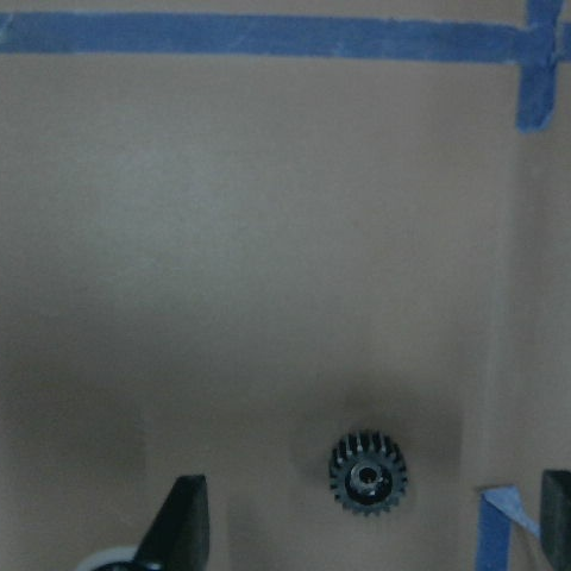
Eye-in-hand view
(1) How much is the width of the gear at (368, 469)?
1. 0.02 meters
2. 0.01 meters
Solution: 1.
